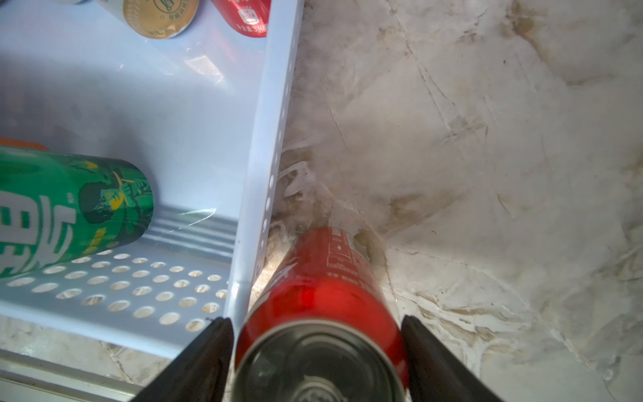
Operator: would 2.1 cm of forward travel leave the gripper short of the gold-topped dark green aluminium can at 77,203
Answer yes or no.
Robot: yes
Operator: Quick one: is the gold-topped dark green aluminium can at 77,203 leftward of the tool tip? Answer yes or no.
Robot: yes
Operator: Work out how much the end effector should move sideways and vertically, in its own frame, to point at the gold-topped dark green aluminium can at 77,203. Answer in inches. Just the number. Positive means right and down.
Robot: -5.3, -1.2
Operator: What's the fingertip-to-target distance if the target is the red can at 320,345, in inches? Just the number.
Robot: 1.0
